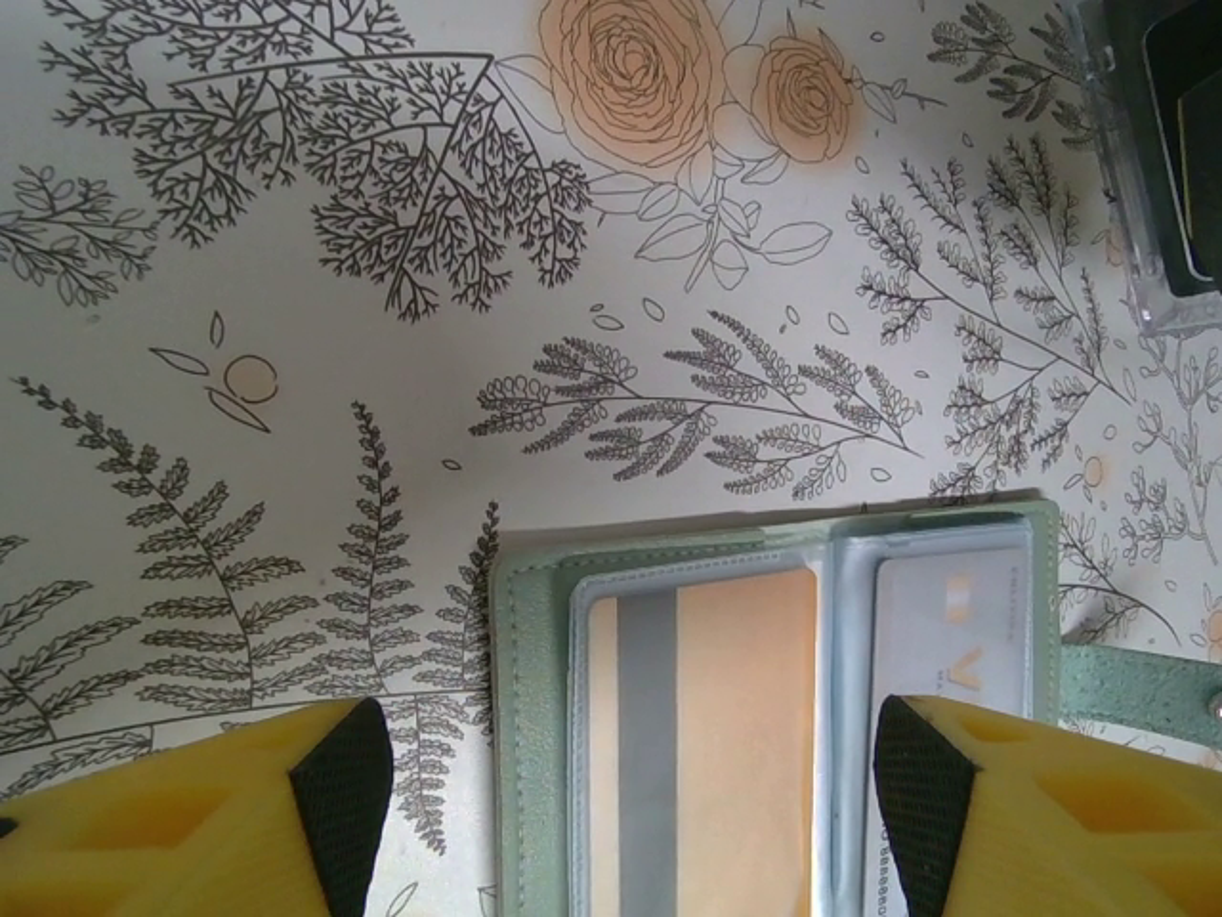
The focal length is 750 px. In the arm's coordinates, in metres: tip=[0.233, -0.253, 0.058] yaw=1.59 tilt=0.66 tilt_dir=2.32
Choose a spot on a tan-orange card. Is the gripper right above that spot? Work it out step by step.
Tan-orange card: pixel (745, 726)
Spot straight below the gripper: (514, 653)
Error right in the picture ≈ 0.047 m
Error up in the picture ≈ -0.021 m
Picture right, in the arm's axes = (cos(yaw), sin(yaw)) = (cos(1.59), sin(1.59)) = (-0.019, 1.000)
Picture up, in the arm's axes = (-sin(yaw), cos(yaw)) = (-1.000, -0.019)
Move = error right × picture right + error up × picture up = 0.047 × (-0.019, 1.000) + (-0.021) × (-1.000, -0.019) = (0.020, 0.047) m
New position = tip + move = (0.233, -0.253) + (0.020, 0.047) = (0.253, -0.206) m
Distance to move = √(0.020² + 0.047²) = 0.051 m
Lined up (within 0.02 m)? 0.051 ≥ 0.02, so no
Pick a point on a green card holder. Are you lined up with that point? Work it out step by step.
Green card holder: pixel (537, 726)
Spot straight below the gripper: (514, 653)
Error right in the picture ≈ 0.004 m
Error up in the picture ≈ -0.014 m
Picture right, in the arm's axes = (cos(yaw), sin(yaw)) = (cos(1.59), sin(1.59)) = (-0.019, 1.000)
Picture up, in the arm's axes = (-sin(yaw), cos(yaw)) = (-1.000, -0.019)
Move = error right × picture right + error up × picture up = 0.004 × (-0.019, 1.000) + (-0.014) × (-1.000, -0.019) = (0.014, 0.004) m
New position = tip + move = (0.233, -0.253) + (0.014, 0.004) = (0.247, -0.249) m
Distance to move = √(0.014² + 0.004²) = 0.015 m
Lined up (within 0.02 m)? 0.015 < 0.02, so yes
